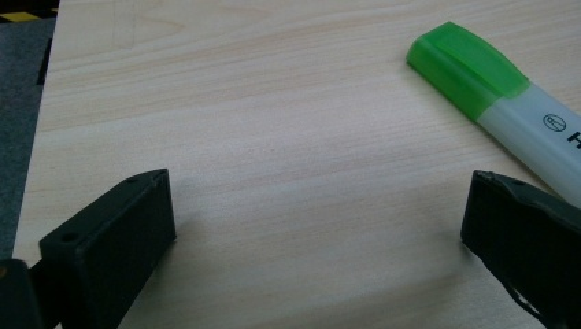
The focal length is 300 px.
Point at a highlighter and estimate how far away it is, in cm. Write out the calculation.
Pixel: (500, 115)
Endpoints: (489, 134), (532, 84)
Size in pixels = √((532 − 489)² + (134 − 84)²) = 66 px
Physical size ≈ 2.3 cm
Depth = focal length × physical size ÷ size in pixels = 300 × 2.3 ÷ 66 = 10.5 cm
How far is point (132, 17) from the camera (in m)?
0.14
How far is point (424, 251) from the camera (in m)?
0.09
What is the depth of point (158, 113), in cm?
11.5
